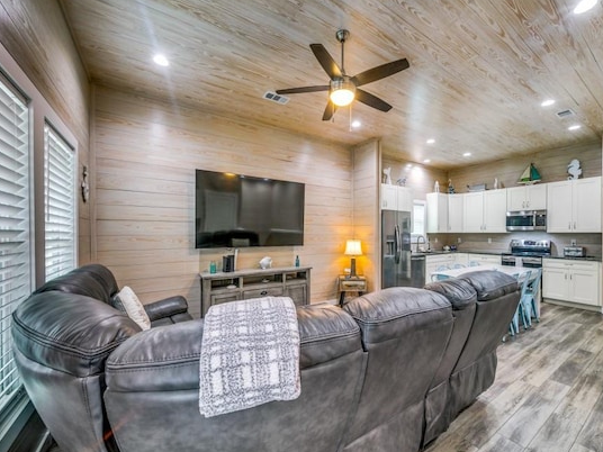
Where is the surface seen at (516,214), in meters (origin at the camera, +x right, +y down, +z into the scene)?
(4.32, -0.23, 5.40)

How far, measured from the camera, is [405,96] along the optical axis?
3.42 meters

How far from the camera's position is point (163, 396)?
31.1 inches

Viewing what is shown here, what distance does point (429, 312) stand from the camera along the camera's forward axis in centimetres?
120

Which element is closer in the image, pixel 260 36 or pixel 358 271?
pixel 260 36

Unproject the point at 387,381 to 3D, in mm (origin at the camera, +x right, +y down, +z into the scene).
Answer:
(366, 656, 1144)

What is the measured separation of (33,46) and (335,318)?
214cm

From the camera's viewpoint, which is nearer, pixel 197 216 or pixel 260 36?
pixel 260 36

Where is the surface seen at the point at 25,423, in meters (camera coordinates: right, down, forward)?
(-1.28, 0.93, 1.41)

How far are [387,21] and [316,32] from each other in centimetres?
57

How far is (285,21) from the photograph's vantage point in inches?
93.3

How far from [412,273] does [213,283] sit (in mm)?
3488

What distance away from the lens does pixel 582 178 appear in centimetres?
481

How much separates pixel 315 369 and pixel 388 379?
43 centimetres

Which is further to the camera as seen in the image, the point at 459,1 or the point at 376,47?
the point at 376,47

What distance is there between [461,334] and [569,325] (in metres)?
3.69

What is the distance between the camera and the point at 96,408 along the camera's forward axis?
818 mm

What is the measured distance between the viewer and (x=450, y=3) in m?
2.11

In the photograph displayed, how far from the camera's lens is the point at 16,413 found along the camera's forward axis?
136cm

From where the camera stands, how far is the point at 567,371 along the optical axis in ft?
7.83

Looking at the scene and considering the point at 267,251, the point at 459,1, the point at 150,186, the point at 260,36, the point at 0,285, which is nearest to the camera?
the point at 0,285

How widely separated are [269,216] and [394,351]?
11.1ft

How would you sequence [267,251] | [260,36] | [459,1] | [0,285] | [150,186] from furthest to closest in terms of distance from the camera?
[267,251] > [150,186] > [260,36] > [459,1] > [0,285]
